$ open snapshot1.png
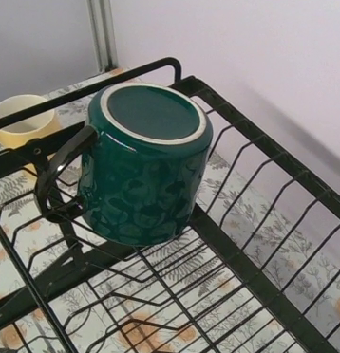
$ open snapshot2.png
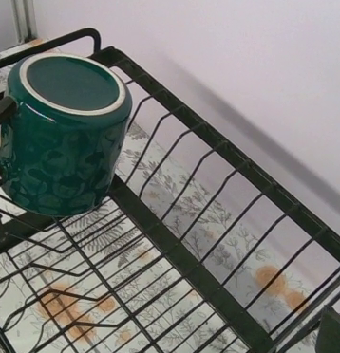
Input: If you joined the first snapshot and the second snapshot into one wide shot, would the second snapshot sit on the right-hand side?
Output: yes
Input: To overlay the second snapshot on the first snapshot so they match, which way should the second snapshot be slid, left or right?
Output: right
